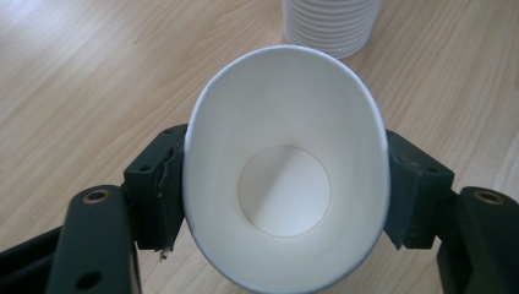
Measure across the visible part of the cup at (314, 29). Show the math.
Actual span: about 6.6 cm
Edge pixels: (284, 29), (371, 29)
Span in the image = 371 - 284 = 87 px
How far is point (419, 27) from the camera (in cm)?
21.6
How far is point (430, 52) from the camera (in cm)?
20.7
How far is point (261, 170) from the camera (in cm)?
12.0
